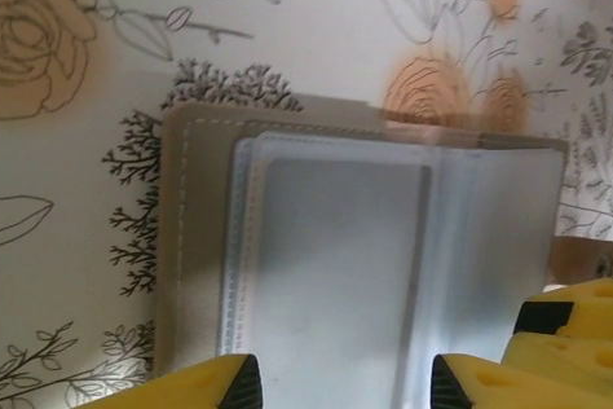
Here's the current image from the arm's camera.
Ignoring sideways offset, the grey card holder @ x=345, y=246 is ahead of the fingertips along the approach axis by 0.036 m.
